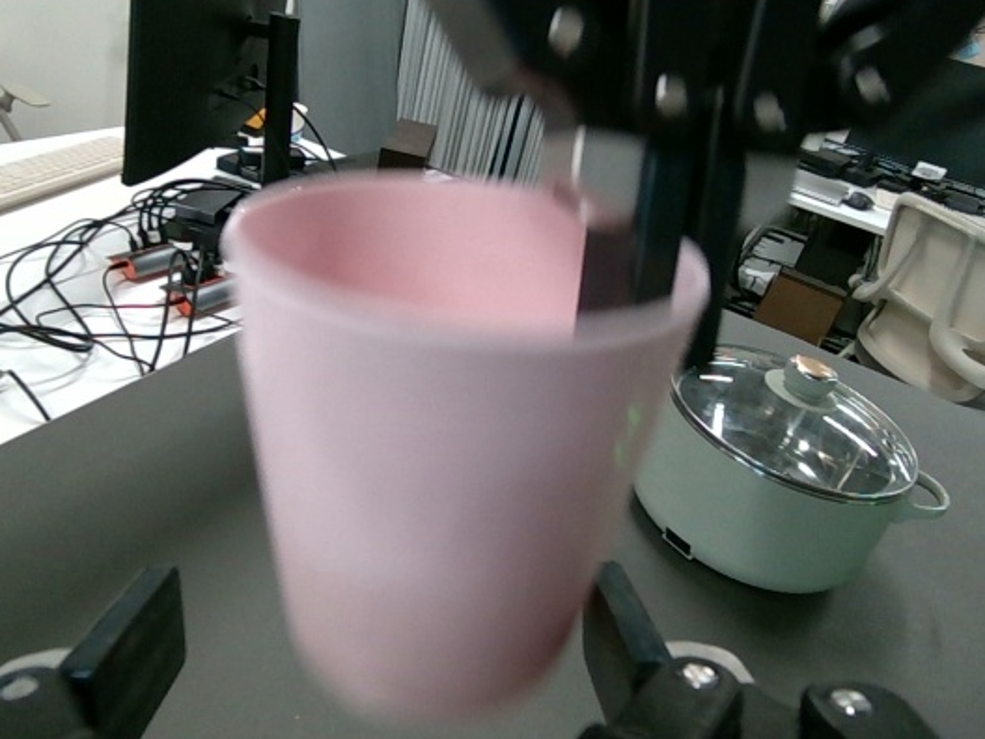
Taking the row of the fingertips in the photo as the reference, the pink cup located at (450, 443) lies above it.
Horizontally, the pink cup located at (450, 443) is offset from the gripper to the right.
